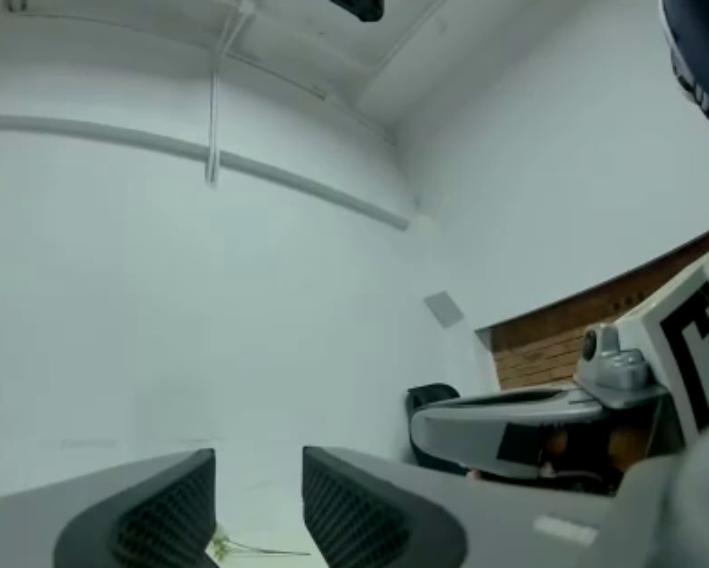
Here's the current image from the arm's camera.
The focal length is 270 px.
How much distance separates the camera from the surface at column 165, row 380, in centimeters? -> It's roughly 56.9 cm from the lens.
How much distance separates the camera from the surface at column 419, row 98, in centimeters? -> Estimated at 211.4 cm.
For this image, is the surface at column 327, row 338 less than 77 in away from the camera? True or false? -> true
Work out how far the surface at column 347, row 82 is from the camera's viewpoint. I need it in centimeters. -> The surface at column 347, row 82 sits about 197.6 cm away.
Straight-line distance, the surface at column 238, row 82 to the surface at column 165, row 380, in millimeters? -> Best guess: 1601 mm.
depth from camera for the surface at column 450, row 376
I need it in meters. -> Its depth is about 1.571 m.
